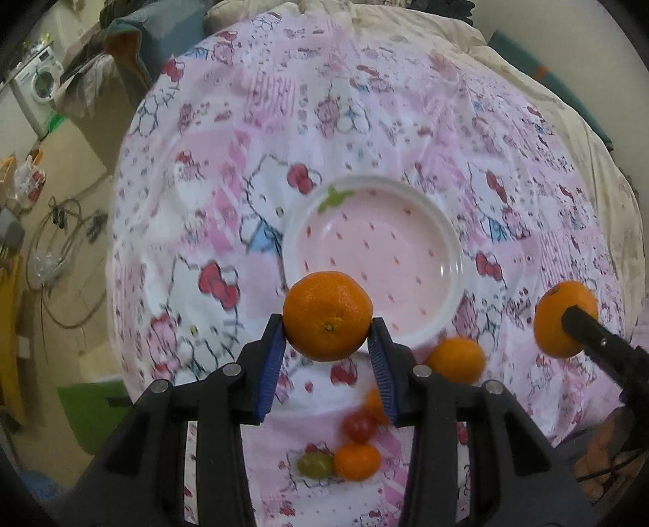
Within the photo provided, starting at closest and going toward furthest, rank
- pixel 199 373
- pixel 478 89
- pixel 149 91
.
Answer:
pixel 199 373, pixel 149 91, pixel 478 89

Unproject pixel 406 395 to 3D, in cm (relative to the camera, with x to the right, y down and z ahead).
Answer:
(2.5, 4.3, 6.8)

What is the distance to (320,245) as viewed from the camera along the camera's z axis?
268 millimetres

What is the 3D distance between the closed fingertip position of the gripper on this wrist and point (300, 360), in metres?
0.107

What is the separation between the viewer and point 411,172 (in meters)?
0.315

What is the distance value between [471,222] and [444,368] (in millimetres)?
203

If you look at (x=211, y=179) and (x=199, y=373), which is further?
(x=211, y=179)

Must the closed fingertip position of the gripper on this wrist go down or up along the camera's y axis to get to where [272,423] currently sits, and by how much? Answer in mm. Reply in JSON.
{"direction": "down", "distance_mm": 112}

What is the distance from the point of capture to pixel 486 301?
266 millimetres

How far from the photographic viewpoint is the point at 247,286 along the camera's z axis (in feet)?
0.727

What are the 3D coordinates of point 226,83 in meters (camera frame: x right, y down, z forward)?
(-0.159, -0.282, 0.301)

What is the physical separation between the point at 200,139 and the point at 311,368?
0.300 m

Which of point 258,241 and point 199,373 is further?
point 258,241

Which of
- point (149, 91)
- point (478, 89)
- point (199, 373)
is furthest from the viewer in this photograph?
point (478, 89)

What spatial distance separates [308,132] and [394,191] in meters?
0.146

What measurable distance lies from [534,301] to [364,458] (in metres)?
0.323

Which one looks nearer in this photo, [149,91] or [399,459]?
[399,459]

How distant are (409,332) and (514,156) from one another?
1.436 feet

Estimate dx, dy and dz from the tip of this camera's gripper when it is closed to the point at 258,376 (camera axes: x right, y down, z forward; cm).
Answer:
(-2.3, 0.5, -5.4)

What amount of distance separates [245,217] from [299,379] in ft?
0.539

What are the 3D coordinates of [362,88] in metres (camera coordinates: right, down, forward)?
(0.068, -0.319, 0.381)

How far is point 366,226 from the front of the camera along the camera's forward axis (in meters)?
0.286

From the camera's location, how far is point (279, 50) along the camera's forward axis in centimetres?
36.2

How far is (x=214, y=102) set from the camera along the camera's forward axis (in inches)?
11.62

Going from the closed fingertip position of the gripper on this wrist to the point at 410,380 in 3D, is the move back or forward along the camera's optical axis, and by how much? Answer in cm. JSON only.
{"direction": "back", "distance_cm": 5.7}

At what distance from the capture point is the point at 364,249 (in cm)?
27.6

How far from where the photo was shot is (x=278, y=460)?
0.172 metres
